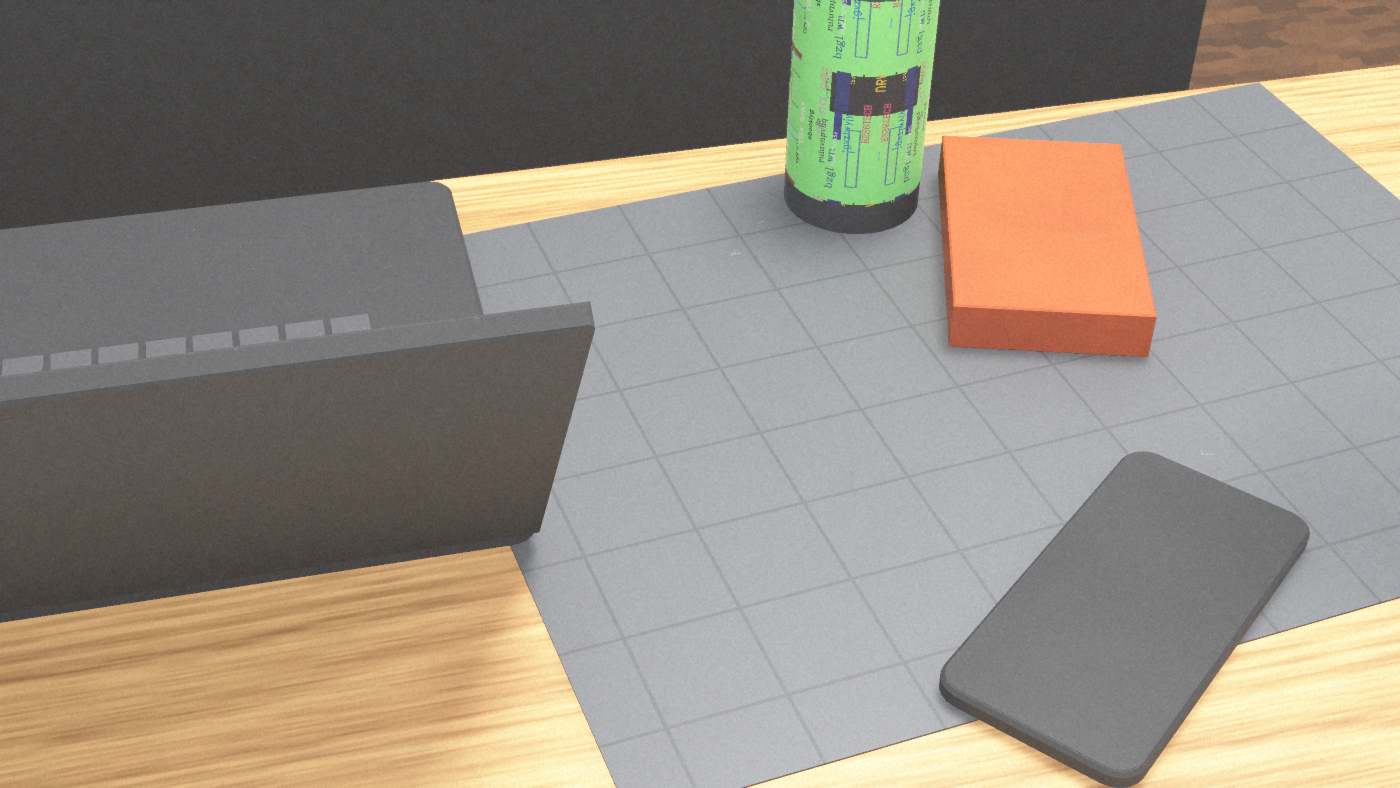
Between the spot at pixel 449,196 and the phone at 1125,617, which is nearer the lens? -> The phone at 1125,617
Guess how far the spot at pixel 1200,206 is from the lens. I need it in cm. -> 91.5 centimeters
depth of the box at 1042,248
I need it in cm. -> 84.4 centimeters
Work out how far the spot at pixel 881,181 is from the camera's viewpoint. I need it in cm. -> 87.4 centimeters
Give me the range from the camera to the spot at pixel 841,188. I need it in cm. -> 87.6 centimeters
